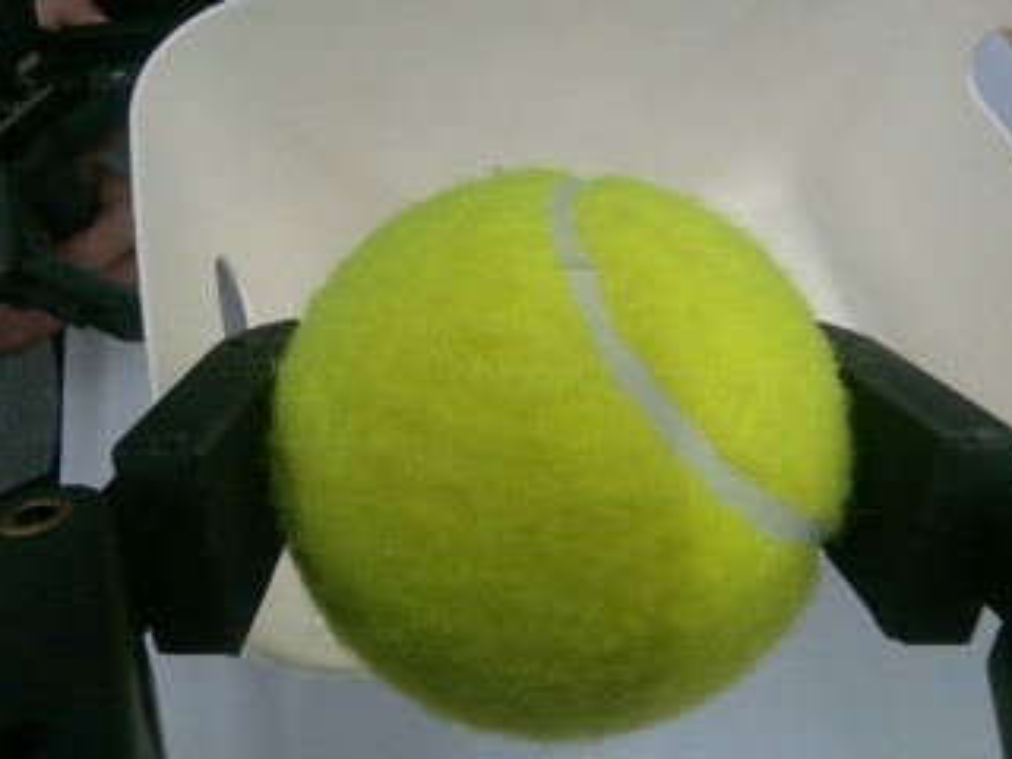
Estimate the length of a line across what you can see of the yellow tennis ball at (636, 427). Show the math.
True span ≈ 6.4 cm
Edges: (293, 542), (833, 362)
Apparent span = √((833 − 293)² + (542 − 362)²) = 569 px
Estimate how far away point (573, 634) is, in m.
0.064
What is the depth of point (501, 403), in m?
0.065
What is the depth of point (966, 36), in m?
0.225
